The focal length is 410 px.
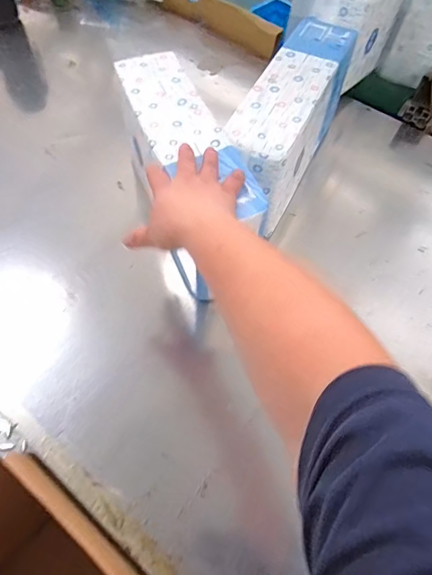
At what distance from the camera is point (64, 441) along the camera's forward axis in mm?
449

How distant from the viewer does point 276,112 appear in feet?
1.67

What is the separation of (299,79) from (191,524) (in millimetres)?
542

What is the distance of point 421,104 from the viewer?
691mm

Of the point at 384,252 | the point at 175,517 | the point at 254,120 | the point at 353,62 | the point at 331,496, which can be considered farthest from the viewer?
the point at 353,62

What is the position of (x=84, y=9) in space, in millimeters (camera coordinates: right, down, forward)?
(-291, -615, 910)

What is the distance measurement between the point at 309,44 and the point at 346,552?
624 mm

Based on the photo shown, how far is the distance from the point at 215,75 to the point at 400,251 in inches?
18.80

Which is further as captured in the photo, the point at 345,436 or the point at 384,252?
the point at 384,252

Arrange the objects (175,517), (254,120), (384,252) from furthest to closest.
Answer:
(384,252) → (254,120) → (175,517)

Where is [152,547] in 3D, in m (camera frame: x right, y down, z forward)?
(-0.061, 0.251, 0.398)

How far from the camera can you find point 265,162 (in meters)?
0.48

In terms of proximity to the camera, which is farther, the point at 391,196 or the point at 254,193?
the point at 391,196

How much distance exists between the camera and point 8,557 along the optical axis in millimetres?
618

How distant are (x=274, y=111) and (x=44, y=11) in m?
0.70

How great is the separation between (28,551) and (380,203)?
29.86 inches

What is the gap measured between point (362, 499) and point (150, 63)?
1.826ft

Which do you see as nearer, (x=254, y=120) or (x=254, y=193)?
(x=254, y=193)

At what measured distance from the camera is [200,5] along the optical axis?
0.85 m

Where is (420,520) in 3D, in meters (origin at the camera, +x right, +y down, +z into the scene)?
(0.080, 0.091, 0.161)

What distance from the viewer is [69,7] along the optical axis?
2.968ft

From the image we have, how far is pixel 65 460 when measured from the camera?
438 millimetres

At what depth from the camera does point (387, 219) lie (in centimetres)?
61.4
